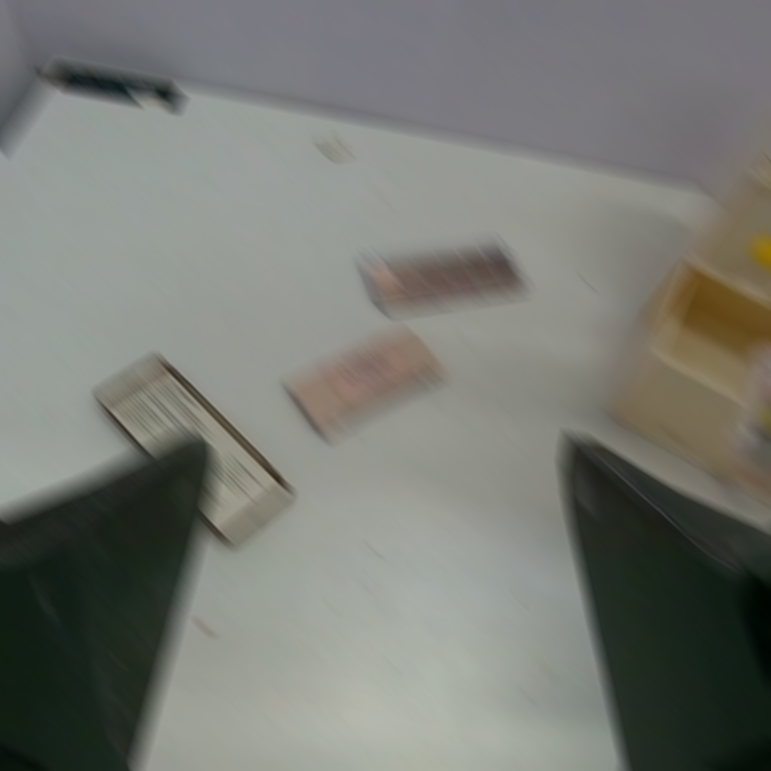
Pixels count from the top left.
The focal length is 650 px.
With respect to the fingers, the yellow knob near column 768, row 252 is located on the right.
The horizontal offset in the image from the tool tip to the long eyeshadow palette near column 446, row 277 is 3 centimetres right.
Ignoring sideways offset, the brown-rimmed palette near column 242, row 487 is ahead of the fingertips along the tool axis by 12 centimetres.
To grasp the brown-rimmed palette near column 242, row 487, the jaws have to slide left.
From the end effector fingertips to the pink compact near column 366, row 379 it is 31 centimetres.
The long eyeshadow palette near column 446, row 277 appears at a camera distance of 54 centimetres.
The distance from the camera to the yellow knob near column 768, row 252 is 44 centimetres.
